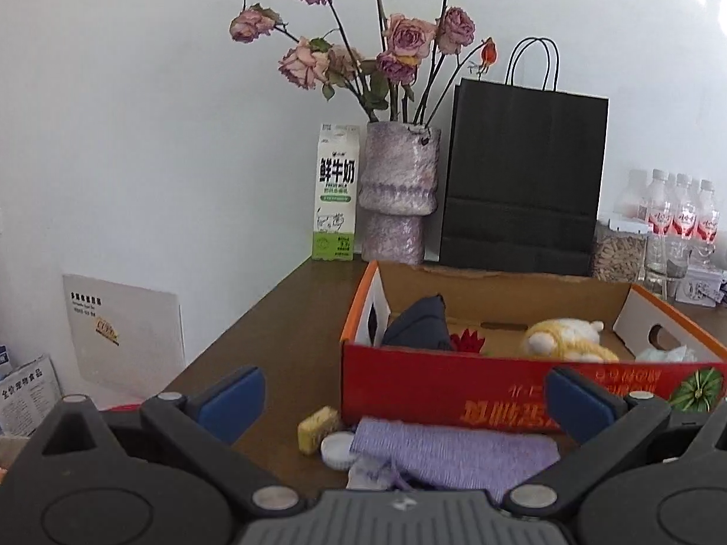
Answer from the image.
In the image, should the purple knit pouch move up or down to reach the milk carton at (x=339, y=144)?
up

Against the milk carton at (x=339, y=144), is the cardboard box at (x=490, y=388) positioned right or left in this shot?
right

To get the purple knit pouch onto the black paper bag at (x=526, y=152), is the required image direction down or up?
up

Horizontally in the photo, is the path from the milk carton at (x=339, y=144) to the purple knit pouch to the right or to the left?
right

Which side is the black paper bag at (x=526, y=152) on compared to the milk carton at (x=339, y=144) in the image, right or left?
right

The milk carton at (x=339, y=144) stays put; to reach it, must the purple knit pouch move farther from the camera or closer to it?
farther

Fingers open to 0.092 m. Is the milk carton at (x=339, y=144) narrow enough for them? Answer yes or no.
yes

